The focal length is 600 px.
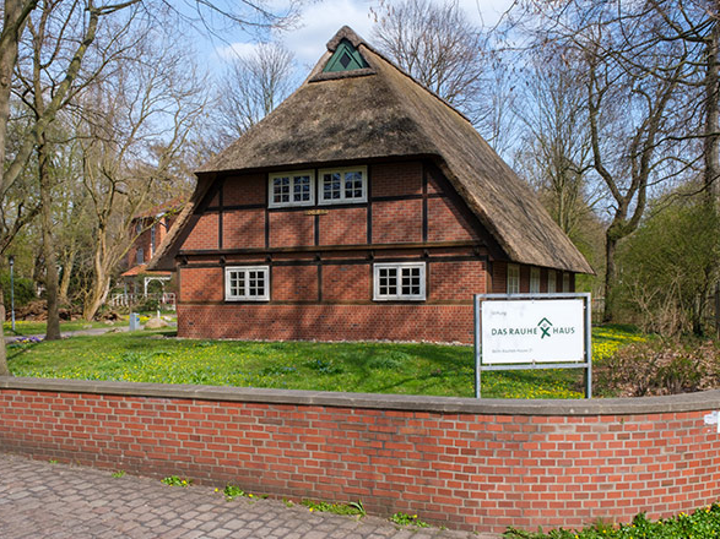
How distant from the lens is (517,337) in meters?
5.80

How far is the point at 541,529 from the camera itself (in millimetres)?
4802

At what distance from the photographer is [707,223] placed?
17902 mm

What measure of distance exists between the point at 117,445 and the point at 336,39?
625 inches

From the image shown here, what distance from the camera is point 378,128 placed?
15.7m

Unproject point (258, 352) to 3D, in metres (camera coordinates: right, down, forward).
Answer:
(-2.18, 1.77, 12.87)

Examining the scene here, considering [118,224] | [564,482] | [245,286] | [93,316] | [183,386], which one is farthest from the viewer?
[118,224]

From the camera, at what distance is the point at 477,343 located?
5729 millimetres

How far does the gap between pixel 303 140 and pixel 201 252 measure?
449 centimetres

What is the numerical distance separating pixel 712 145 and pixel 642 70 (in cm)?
312

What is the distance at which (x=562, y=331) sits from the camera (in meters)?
5.90

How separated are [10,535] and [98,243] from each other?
2911 cm

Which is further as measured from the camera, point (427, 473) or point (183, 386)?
point (183, 386)

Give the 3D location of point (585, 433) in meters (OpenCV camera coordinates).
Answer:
(1.83, 1.33, 4.83)

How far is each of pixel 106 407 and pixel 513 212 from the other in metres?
13.8

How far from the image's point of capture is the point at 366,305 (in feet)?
52.3

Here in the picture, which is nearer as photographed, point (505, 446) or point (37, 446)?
point (505, 446)

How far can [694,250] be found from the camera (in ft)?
59.3

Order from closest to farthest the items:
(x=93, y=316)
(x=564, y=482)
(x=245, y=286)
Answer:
1. (x=564, y=482)
2. (x=245, y=286)
3. (x=93, y=316)

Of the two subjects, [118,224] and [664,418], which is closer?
[664,418]

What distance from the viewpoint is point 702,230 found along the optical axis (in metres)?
18.0

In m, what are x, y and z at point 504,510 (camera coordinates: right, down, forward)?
(1.18, 1.96, 4.86)

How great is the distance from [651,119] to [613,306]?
1472 cm
